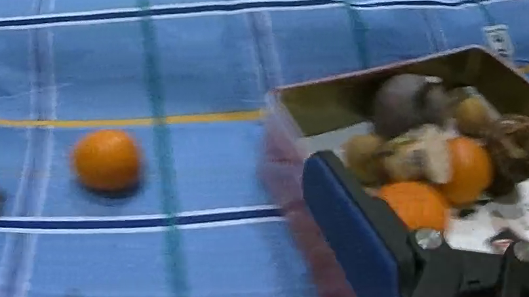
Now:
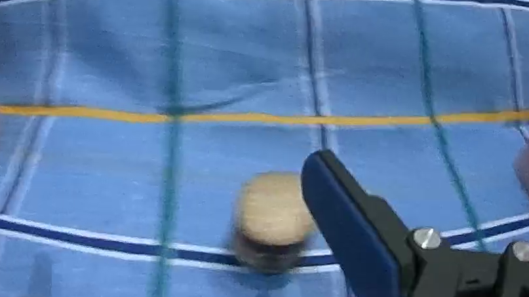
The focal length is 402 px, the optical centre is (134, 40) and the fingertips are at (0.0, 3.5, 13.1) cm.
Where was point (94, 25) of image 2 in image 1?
out of view
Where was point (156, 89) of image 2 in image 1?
out of view
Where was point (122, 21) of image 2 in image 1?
out of view
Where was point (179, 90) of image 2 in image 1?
out of view
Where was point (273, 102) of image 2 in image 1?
[8, 110]
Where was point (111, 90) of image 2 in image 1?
out of view
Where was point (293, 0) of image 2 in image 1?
[29, 30]
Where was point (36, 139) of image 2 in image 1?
out of view
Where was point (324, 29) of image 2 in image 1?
[56, 51]
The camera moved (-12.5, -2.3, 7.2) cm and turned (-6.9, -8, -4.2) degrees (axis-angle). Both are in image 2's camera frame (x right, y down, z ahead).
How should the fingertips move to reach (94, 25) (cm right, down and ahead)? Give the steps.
Same point in image 1: out of view, so can't triangulate
Estimated depth ≈ 23.9 cm
Right of the camera = (x - centre x) × depth / focal length = (94 - 134) × 23.9 / 402 = -2.4 cm
Down from the camera = (y - centre y) × depth / focal length = (25 - 40) × 23.9 / 402 = -0.9 cm
From the fingertips = (right, down, depth) - fingertips = (-2.4, -0.9, 23.9) - (0.0, 3.5, 13.1) = (-2.4, -4.4, 10.8) cm
Is that point where the fingertips would close? no
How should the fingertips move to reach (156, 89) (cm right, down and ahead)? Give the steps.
Same point in image 1: out of view, so can't triangulate
Estimated depth ≈ 22.2 cm
Right of the camera = (x - centre x) × depth / focal length = (156 - 134) × 22.2 / 402 = 1.2 cm
Down from the camera = (y - centre y) × depth / focal length = (89 - 40) × 22.2 / 402 = 2.7 cm
From the fingertips = (right, down, depth) - fingertips = (1.2, 2.7, 22.2) - (0.0, 3.5, 13.1) = (1.2, -0.8, 9.1) cm
Is that point where the fingertips would close? no
